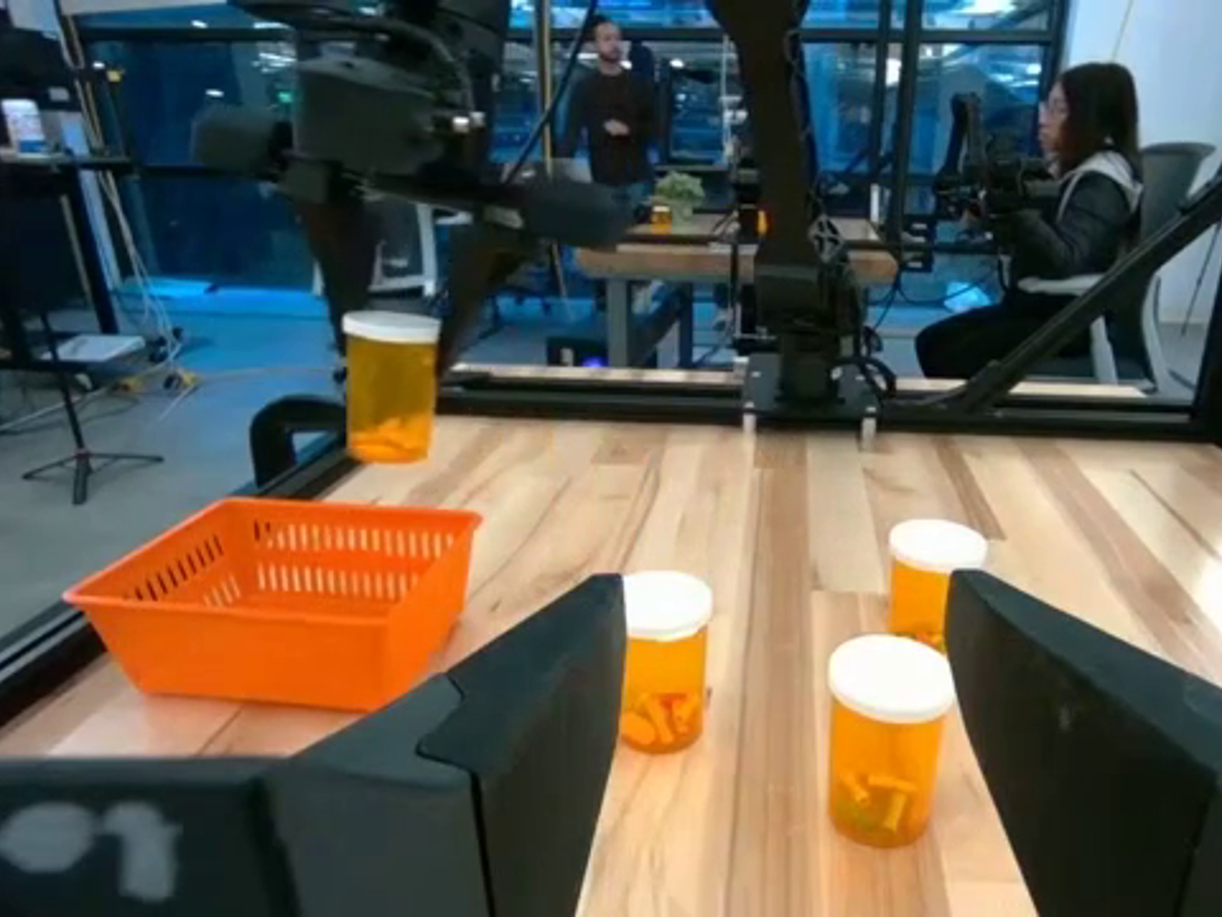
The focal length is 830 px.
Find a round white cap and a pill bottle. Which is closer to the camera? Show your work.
Round white cap: at (935, 546), depth ≈ 38.6 cm
Pill bottle: at (892, 686), depth ≈ 28.6 cm
Depths: 28.6 < 38.6
Closer to the camera: pill bottle
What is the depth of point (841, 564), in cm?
51.2
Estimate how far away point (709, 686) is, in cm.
39.6
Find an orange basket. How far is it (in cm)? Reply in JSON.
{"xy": [314, 620], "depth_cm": 35.2}
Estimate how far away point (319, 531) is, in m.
0.45
